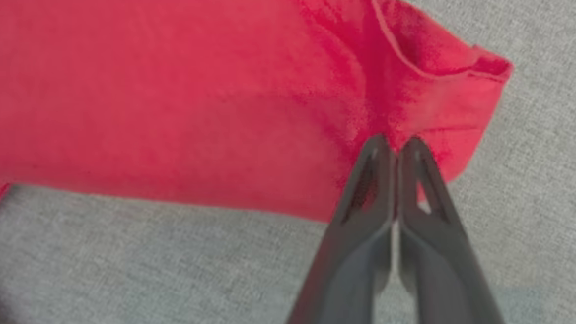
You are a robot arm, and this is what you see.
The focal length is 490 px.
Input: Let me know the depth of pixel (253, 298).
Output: 18.2 cm.
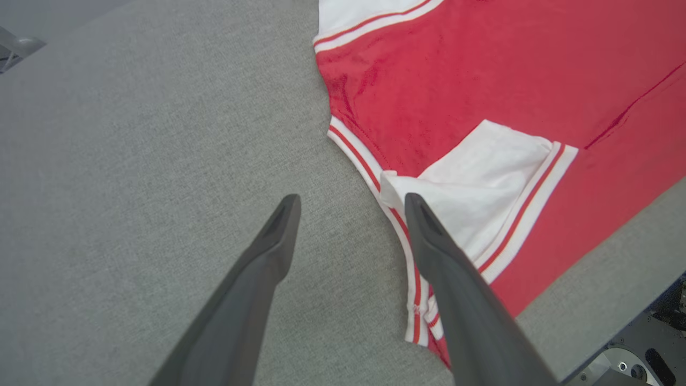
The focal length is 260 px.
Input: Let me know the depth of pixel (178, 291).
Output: 17.7 cm.
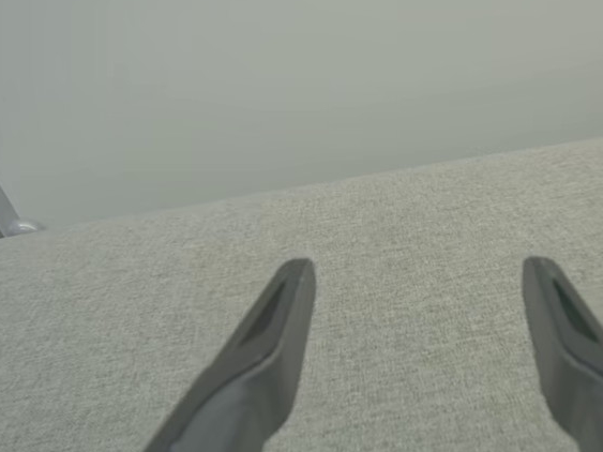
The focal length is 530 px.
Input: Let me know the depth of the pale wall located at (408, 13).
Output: 47.1 cm.
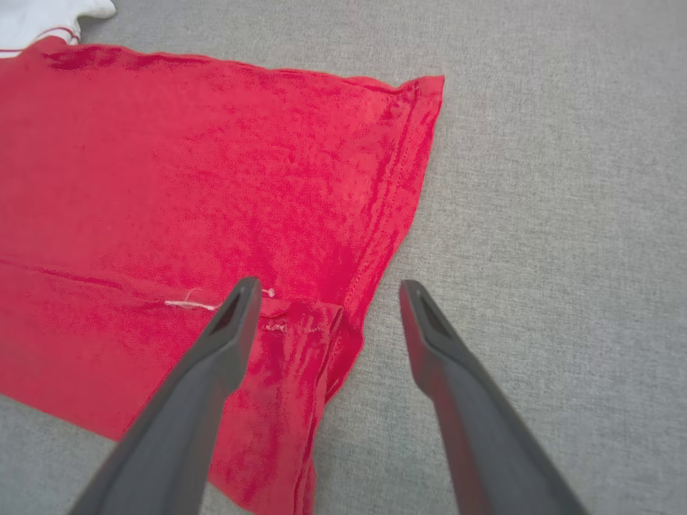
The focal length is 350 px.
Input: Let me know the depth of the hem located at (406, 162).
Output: 19.5 cm.
